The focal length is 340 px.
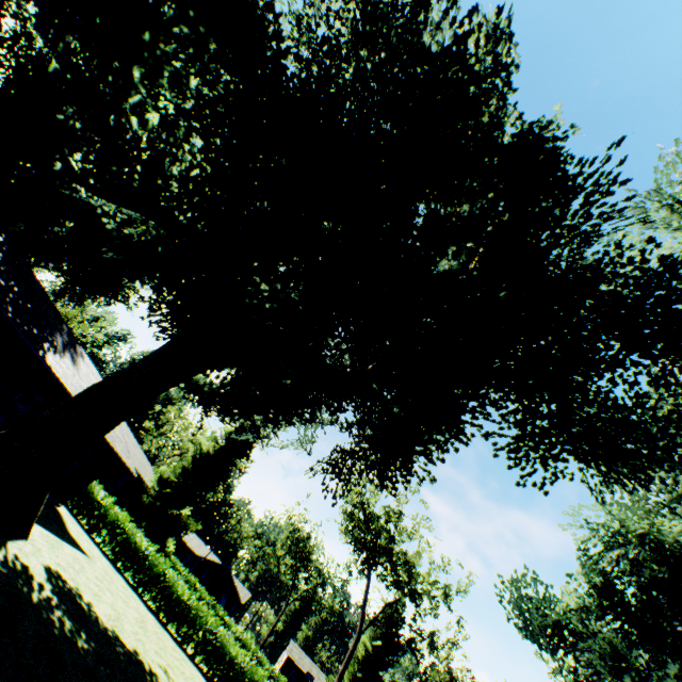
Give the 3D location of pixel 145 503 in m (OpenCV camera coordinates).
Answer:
(-20.36, 16.92, 35.50)

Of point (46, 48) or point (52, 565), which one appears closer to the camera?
point (52, 565)

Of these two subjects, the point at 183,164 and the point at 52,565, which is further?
the point at 183,164

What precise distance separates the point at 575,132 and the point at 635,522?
19511 millimetres

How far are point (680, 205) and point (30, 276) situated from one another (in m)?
28.9

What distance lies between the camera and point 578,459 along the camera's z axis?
39.5 ft

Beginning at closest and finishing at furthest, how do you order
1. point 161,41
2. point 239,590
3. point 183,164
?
point 161,41
point 183,164
point 239,590

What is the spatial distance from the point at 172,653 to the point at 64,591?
8662 millimetres

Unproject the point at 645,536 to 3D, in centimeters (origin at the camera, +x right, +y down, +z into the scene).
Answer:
(1592, 1023, 1784)

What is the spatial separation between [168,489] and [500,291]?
37.9 metres

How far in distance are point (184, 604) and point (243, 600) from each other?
55.4m

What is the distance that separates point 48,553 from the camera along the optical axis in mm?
11648

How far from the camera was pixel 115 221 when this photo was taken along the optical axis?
13.2 metres

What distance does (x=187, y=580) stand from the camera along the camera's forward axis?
40500 mm

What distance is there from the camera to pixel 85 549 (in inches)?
665

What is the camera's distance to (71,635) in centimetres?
844

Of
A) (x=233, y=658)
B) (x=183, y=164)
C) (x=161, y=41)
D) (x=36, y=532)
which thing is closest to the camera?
(x=161, y=41)

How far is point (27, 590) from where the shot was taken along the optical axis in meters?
8.23

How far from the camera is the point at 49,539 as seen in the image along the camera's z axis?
12969mm

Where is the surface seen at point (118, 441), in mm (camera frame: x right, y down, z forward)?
(-13133, 5952, 20156)

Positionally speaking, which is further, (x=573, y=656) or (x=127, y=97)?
(x=573, y=656)

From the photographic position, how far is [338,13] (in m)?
14.7

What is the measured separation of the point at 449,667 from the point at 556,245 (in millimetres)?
67169
